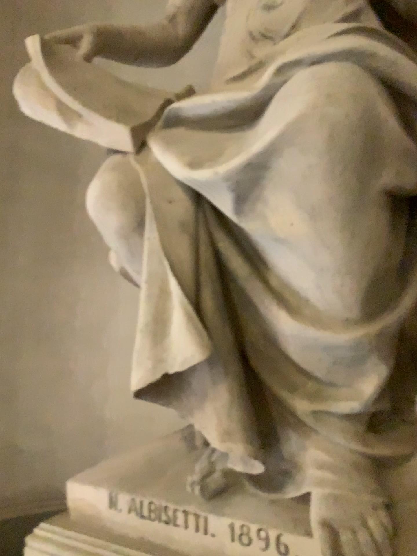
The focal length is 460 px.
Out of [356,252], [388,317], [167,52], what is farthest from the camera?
[167,52]

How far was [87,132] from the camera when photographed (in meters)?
1.40

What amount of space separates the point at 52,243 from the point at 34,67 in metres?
1.20

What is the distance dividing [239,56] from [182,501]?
1.56 meters

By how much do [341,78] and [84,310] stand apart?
1.88 meters

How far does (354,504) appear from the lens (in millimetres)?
1137

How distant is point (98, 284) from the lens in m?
2.53

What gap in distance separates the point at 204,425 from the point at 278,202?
0.63m

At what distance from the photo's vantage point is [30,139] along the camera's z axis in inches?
97.8

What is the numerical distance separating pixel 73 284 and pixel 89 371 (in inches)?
18.8

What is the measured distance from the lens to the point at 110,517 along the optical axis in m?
1.49

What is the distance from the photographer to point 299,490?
4.11 feet

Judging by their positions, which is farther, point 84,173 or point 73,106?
point 84,173

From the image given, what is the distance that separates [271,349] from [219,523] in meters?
0.51

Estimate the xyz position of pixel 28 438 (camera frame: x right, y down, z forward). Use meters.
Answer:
(-0.93, 0.83, 2.35)

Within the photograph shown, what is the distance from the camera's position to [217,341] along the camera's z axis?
3.94ft

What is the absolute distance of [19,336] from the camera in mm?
2379

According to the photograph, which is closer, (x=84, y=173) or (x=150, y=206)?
(x=150, y=206)

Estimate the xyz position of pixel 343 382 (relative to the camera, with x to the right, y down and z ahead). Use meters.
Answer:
(0.35, 0.28, 1.20)

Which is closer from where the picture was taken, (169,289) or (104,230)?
(169,289)

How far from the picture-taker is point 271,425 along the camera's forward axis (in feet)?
4.55

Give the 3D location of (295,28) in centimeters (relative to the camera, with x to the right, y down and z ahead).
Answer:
(30, -85, 157)

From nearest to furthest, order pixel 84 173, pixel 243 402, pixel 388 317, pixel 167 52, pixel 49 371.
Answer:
pixel 388 317, pixel 243 402, pixel 167 52, pixel 49 371, pixel 84 173
